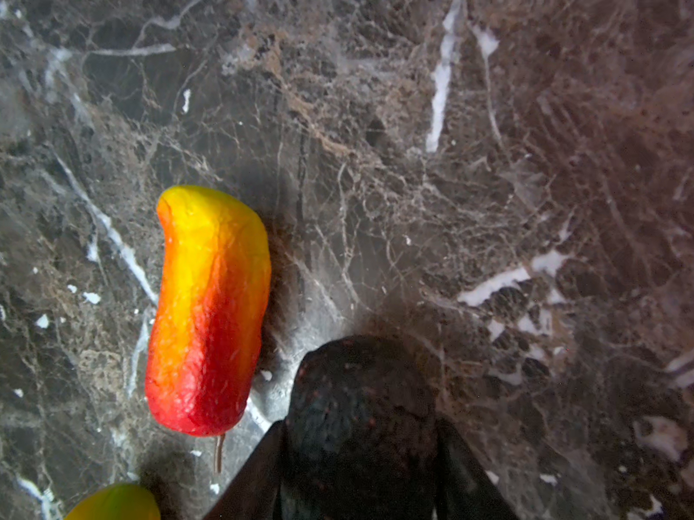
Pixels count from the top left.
Prompt: What distance is the surface at x=470, y=172 from the camera at? A rough figure will do.
Response: Along the camera's viewing axis, the surface at x=470, y=172 is 105mm out.

Prompt: Where along the depth axis is the surface at x=288, y=298, counting from the camera? A rough figure will do.
Response: In camera coordinates, the surface at x=288, y=298 has a depth of 119mm.

Prompt: What is the depth value of the surface at x=391, y=200? A rough figure will do.
Response: Relative to the camera, the surface at x=391, y=200 sits at a depth of 111mm.

Prompt: How far off is the surface at x=256, y=377 from whoever took this picture? A rough figure will do.
Response: The surface at x=256, y=377 sits 122mm from the camera.

Prompt: Report the depth value at the surface at x=675, y=184. A rough figure will do.
Response: The distance between the lens and the surface at x=675, y=184 is 92mm.

Prompt: Quick one: the surface at x=258, y=426 nearer the lens than the surface at x=631, y=399?
Response: Nope.

Prompt: Checking: how far is the surface at x=470, y=172 from the surface at x=391, y=200? A rough figure will do.
Response: Measured point to point, the surface at x=470, y=172 and the surface at x=391, y=200 are 30mm apart.

